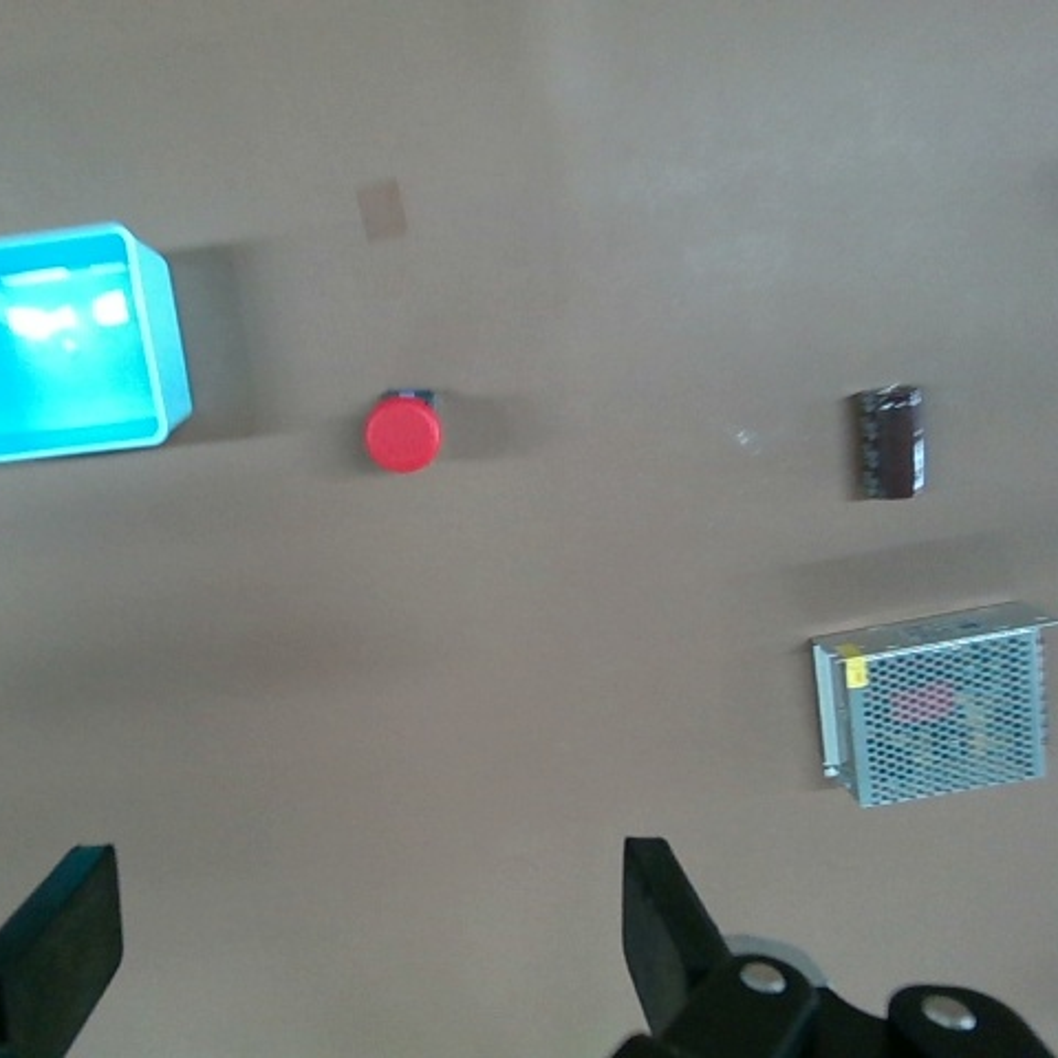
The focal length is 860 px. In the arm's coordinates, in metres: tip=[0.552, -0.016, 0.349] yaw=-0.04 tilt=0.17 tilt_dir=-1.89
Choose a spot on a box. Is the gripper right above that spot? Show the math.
Box: pixel (18, 347)
Going straight down, the gripper lands at: (440, 494)
Gap right in the image: about -0.247 m
Gap up in the image: about 0.091 m
Image right, in the arm's axes = (cos(yaw), sin(yaw)) = (cos(-0.04), sin(-0.04)) = (0.999, -0.040)
Image up, in the arm's axes = (-sin(yaw), cos(yaw)) = (0.040, 0.999)
Move = gap right * image right + gap up * image up = -0.247 * (0.999, -0.040) + 0.091 * (0.040, 0.999) = (-0.243, 0.101) m
New position = tip + move = (0.552, -0.016) + (-0.243, 0.101) = (0.309, 0.085) m
Distance to move = sqrt((-0.243)^2 + 0.101^2) = 0.263 m
Lined up (within 0.02 m)? 0.263 >= 0.02, so no
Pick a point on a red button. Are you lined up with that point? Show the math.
Red button: pixel (402, 428)
Going straight down, the gripper lands at: (440, 494)
Gap right in the image: about -0.016 m
Gap up in the image: about 0.048 m
Image right, in the arm's axes = (cos(yaw), sin(yaw)) = (cos(-0.04), sin(-0.04)) = (0.999, -0.040)
Image up, in the arm's axes = (-sin(yaw), cos(yaw)) = (0.040, 0.999)
Move = gap right * image right + gap up * image up = -0.016 * (0.999, -0.040) + 0.048 * (0.040, 0.999) = (-0.014, 0.049) m
New position = tip + move = (0.552, -0.016) + (-0.014, 0.049) = (0.538, 0.033) m
Distance to move = sqrt((-0.014)^2 + 0.049^2) = 0.051 m
Lined up (within 0.02 m)? 0.051 >= 0.02, so no
